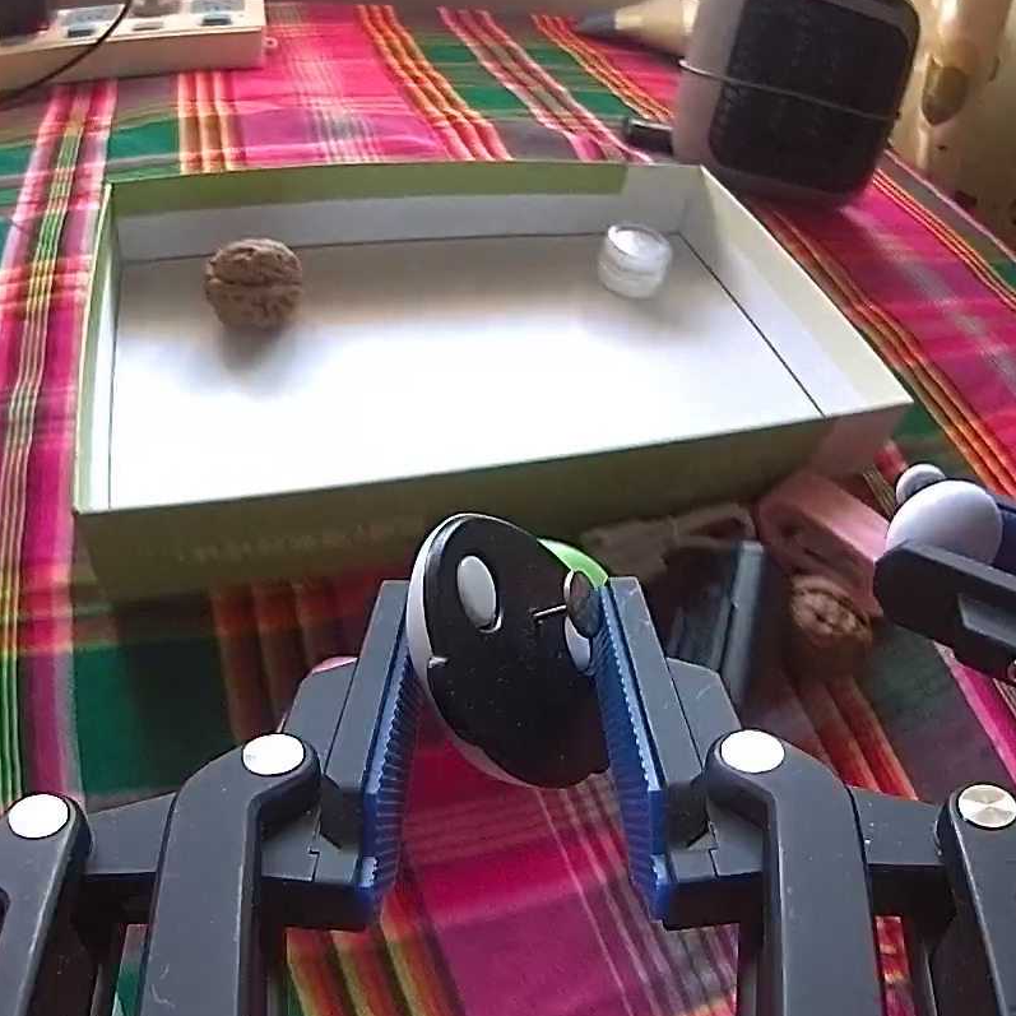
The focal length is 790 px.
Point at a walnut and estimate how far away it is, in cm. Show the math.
Location: (254, 275)
Endpoints: (253, 239), (253, 329)
Apparent size = 329 − 239 = 90 px
True size ≈ 2.8 cm
Depth = focal length × true size ÷ apparent size = 790 × 2.8 ÷ 90 = 24.6 cm
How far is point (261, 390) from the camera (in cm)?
23.1
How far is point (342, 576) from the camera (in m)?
0.191
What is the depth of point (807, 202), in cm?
39.0
